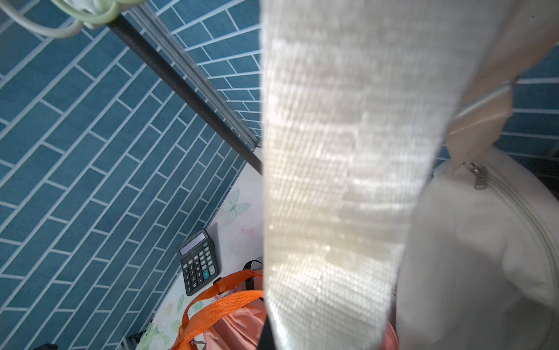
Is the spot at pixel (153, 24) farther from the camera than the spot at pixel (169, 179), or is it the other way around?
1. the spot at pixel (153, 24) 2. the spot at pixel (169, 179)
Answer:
2
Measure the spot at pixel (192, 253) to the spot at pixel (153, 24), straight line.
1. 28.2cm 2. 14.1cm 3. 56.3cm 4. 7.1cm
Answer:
3
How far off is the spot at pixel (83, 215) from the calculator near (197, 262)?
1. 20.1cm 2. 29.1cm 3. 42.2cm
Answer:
2
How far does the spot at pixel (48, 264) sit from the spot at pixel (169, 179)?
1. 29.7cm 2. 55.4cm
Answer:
1
